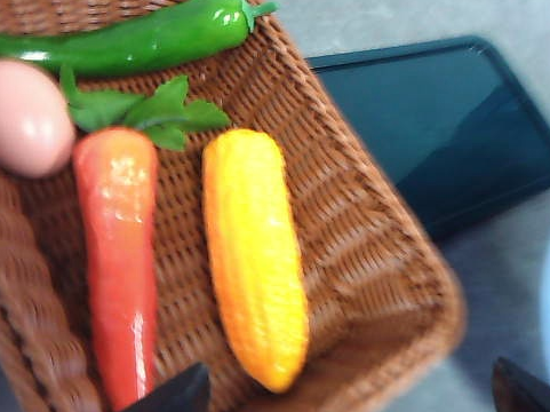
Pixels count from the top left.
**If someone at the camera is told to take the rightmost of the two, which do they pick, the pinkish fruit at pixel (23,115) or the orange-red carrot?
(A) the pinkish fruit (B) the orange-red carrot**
B

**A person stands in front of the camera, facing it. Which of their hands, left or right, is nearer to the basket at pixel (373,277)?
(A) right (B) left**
B

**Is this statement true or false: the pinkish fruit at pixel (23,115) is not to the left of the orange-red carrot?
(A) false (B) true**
A

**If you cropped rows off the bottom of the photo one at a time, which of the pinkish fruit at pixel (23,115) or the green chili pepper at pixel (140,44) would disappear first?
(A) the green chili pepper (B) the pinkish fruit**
B

